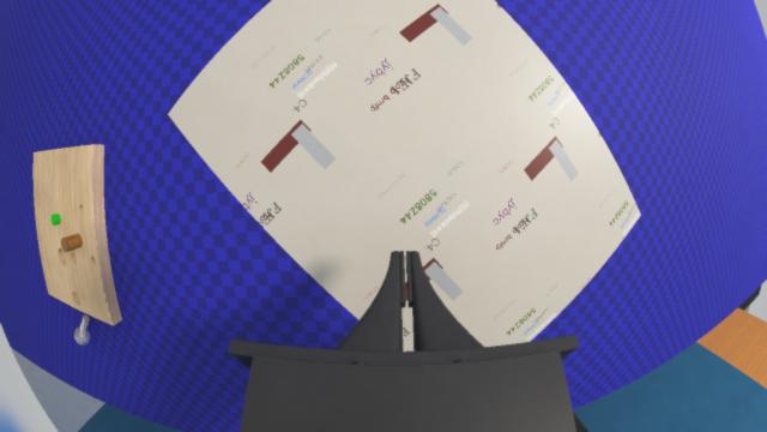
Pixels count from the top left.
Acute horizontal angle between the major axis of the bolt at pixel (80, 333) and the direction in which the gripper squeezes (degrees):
46°
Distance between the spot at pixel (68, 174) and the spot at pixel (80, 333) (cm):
16.1 cm
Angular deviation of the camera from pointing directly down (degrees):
9°
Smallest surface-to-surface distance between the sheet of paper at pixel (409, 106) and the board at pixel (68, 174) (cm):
7.7 cm
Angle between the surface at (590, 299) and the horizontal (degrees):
0°
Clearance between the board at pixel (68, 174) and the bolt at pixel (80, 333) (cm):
0.6 cm
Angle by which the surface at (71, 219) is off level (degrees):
0°
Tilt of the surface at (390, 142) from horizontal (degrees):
0°
